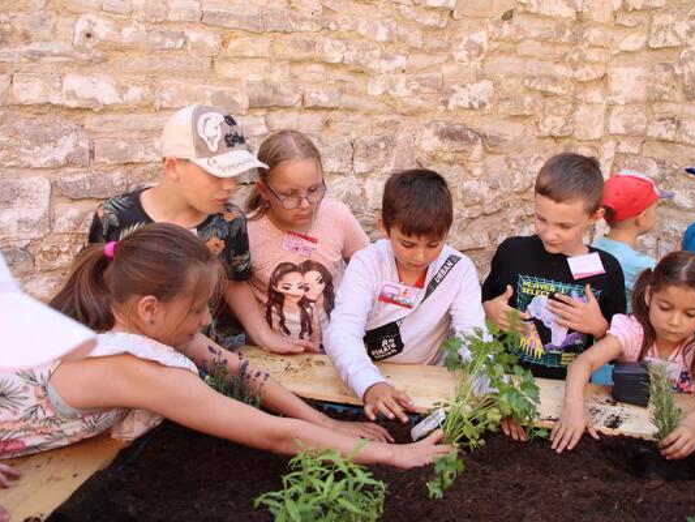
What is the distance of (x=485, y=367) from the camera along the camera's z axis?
2482 mm

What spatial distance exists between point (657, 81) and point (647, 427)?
3.65 metres

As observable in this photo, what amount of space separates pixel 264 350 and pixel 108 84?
4.94 feet

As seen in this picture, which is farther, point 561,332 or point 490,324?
point 561,332

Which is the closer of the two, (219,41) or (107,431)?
(107,431)

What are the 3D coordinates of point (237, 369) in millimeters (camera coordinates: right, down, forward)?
(-402, 399, 2748)

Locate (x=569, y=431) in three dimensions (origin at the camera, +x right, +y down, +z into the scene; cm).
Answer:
(75, 58, 253)

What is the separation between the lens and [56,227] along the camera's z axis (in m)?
3.62

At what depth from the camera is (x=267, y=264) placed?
3.57 meters

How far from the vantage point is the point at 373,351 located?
10.4 feet

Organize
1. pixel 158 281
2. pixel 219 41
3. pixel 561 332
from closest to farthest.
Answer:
pixel 158 281
pixel 561 332
pixel 219 41

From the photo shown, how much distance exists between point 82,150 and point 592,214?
243 cm

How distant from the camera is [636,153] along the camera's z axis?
569 centimetres

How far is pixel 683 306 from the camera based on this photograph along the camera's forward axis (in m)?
2.75

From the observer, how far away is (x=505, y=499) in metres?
2.13

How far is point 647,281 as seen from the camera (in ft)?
9.58

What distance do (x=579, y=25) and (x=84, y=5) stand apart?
11.5ft

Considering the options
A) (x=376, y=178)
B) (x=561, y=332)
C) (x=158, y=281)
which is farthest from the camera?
(x=376, y=178)

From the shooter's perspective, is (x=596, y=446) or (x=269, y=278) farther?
(x=269, y=278)

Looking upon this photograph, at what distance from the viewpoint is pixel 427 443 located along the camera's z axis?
7.89ft

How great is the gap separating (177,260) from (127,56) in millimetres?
1813

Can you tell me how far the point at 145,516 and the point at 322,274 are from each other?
179 cm

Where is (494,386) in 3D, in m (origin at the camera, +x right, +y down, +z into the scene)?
(0.48, 0.41, 2.42)
